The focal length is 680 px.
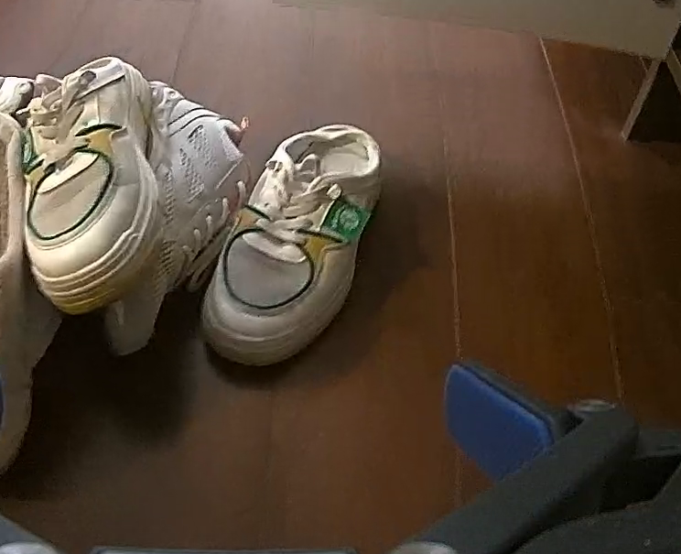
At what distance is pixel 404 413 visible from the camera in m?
0.47

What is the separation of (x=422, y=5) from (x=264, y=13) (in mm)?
261

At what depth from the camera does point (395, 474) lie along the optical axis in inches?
17.56

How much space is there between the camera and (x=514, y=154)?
0.63 meters

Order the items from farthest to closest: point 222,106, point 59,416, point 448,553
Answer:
point 222,106, point 59,416, point 448,553

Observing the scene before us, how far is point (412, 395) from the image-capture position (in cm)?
48.2

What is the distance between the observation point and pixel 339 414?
469 mm

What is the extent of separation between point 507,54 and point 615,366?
0.39 metres

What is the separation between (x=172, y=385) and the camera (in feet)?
1.54

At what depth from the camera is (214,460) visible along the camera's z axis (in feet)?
1.45

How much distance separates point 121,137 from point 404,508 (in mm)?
303

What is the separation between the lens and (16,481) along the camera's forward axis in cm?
41.4

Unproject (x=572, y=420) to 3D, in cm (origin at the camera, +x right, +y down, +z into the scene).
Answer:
(3.4, 2.1, 9.3)

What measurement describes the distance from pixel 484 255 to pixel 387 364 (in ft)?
0.45

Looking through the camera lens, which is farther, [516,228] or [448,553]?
[516,228]

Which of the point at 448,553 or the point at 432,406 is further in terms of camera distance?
the point at 432,406

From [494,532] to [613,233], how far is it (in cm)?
57.4

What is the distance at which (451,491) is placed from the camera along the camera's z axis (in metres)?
0.44

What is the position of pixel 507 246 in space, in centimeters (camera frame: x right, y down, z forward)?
(14.3, -2.4, 56.8)

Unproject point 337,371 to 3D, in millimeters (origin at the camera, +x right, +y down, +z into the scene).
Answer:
(-2, 68, 489)

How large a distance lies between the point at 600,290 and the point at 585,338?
5.2 centimetres

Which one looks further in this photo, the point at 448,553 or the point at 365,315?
the point at 365,315

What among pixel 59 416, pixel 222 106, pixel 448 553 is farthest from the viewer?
pixel 222 106
